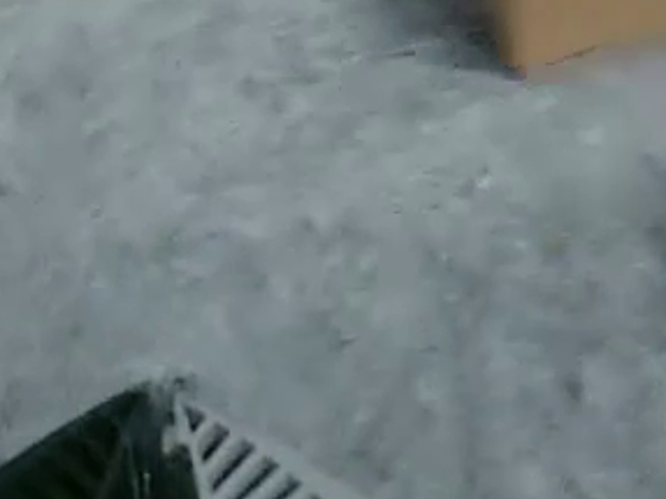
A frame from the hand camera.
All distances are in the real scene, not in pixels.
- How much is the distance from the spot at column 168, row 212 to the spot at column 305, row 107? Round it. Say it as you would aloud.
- Five centimetres
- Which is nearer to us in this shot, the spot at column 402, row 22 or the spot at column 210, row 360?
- The spot at column 210, row 360
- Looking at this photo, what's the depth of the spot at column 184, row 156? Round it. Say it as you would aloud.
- Twenty-eight centimetres
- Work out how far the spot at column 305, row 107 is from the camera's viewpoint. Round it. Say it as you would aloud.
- Twenty-eight centimetres
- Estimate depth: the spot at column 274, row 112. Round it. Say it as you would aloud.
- Twenty-eight centimetres
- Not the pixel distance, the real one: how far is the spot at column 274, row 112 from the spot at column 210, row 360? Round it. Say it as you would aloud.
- Eight centimetres
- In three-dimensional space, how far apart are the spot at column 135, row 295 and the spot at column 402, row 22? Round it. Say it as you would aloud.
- Eleven centimetres
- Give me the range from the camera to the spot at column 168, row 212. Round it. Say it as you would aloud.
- Twenty-seven centimetres
